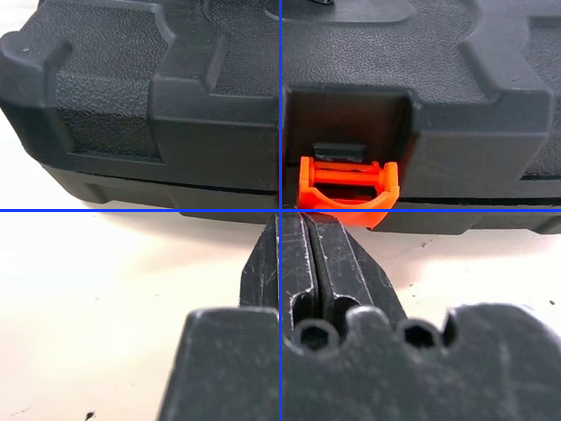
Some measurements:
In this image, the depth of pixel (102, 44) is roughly 10.6 cm.
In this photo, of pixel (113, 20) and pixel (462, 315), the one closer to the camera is pixel (462, 315).
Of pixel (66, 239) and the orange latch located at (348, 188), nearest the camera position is the orange latch located at (348, 188).
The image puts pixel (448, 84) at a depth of 9.2 cm.
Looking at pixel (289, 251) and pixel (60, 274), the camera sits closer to pixel (289, 251).
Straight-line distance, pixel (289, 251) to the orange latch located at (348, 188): 3.8 cm.
